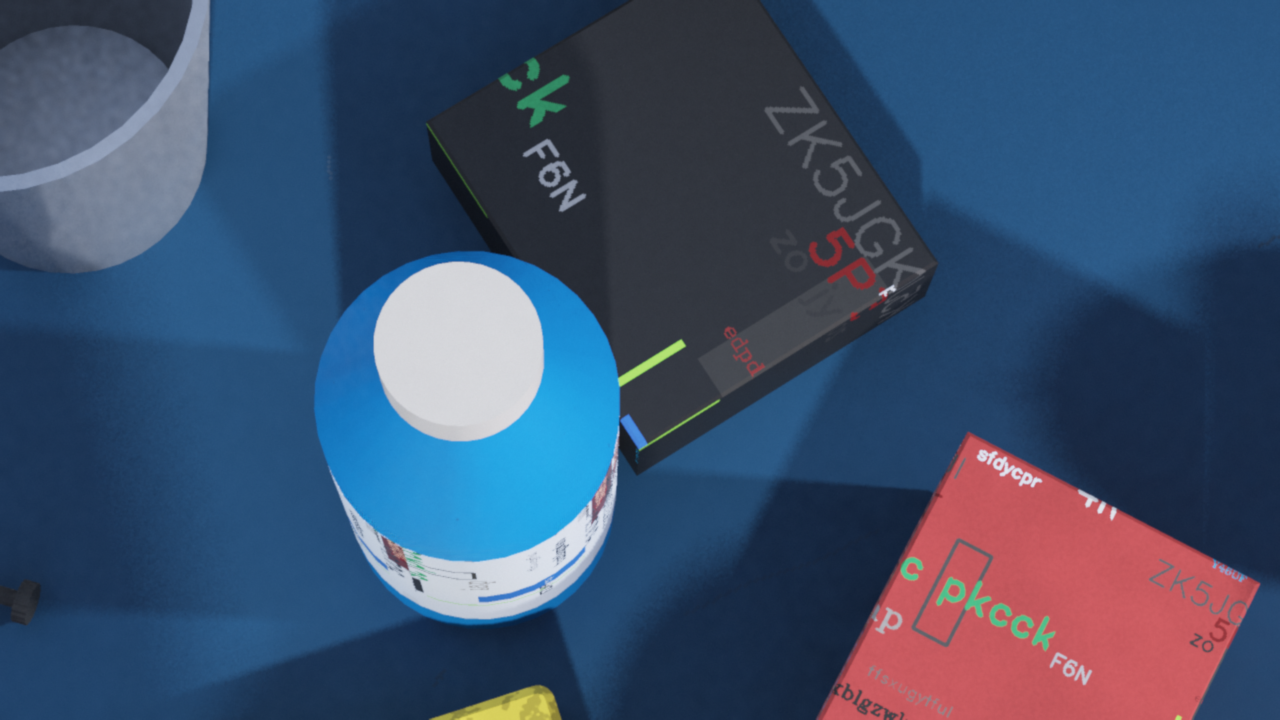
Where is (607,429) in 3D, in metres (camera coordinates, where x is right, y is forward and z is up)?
(-0.006, 0.604, -0.013)

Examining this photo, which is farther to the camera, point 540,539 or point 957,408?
point 957,408

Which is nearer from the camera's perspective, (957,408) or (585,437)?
(585,437)

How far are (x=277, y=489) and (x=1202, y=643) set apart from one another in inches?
8.14

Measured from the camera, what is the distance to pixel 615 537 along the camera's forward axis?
0.70 metres

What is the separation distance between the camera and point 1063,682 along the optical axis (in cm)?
63.5

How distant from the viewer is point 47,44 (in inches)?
28.53

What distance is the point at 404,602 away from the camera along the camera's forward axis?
69.7 cm

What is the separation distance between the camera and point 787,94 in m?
0.70

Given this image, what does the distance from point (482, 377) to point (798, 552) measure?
0.16 meters

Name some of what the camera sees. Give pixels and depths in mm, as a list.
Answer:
- box (686,207): 691 mm

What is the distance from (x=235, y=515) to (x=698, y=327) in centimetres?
11.2

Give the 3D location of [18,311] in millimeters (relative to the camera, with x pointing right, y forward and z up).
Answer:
(-140, 714, 11)

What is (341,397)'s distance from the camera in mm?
597

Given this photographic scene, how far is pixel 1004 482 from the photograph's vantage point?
64.4 centimetres

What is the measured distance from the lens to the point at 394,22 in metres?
0.73

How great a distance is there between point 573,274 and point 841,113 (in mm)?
83

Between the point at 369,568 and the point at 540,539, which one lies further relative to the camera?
the point at 369,568
